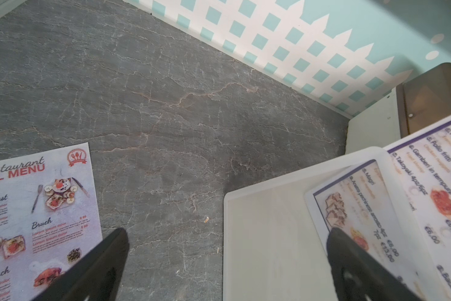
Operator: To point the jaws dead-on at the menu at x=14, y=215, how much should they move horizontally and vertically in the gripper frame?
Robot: left 22.6 centimetres, then down 9.3 centimetres
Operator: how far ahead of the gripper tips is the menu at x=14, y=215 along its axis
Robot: around 9.2 centimetres
